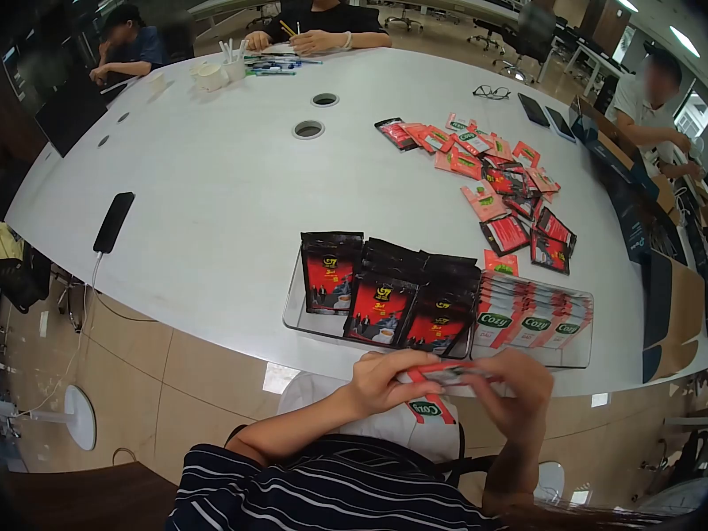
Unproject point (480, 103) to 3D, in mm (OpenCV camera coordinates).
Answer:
(339, -438, 576)

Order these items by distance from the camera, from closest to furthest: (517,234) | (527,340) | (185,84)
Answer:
(527,340), (517,234), (185,84)

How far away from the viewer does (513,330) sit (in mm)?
308

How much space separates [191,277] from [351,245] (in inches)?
9.76

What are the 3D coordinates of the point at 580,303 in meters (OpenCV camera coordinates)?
(0.316, 0.054, 0.278)

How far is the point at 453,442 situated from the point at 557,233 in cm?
45.8

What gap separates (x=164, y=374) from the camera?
95.6 centimetres

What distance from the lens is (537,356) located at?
32.9 centimetres

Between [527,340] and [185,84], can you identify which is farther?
[185,84]

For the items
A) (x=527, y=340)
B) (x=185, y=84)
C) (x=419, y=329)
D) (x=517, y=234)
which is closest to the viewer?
(x=419, y=329)

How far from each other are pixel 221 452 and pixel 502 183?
1.986ft

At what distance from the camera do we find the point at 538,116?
573 millimetres

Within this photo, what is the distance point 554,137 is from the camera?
544 mm

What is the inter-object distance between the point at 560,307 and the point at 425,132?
0.400 meters

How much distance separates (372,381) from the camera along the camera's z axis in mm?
224

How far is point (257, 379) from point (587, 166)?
1357mm

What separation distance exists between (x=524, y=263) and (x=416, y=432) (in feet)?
1.200

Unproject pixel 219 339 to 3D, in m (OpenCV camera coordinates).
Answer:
(-0.186, 0.102, 0.334)

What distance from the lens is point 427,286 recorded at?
0.278 metres

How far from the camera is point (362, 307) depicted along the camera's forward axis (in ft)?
1.009

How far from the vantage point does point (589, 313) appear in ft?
0.894

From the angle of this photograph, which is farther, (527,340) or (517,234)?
(517,234)
